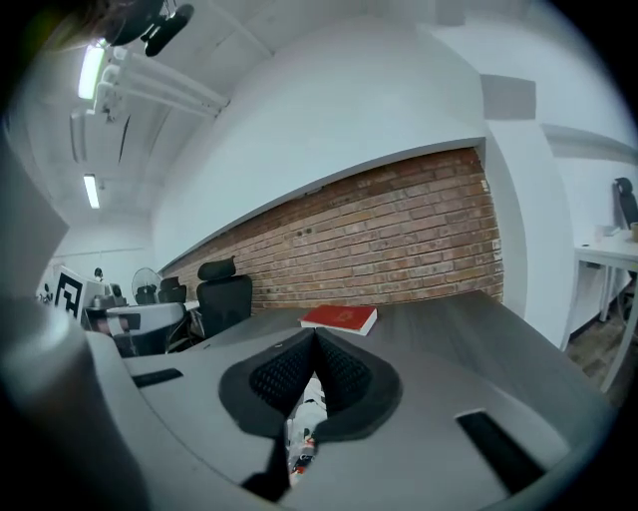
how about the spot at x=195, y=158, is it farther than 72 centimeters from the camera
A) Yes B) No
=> A
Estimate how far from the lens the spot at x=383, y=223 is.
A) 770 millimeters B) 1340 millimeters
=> A
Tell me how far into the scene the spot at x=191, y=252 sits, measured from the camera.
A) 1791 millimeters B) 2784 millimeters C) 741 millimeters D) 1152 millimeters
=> A
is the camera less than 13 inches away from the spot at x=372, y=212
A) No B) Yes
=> A
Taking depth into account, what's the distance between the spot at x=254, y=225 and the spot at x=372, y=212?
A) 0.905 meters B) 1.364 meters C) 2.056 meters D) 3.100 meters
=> A
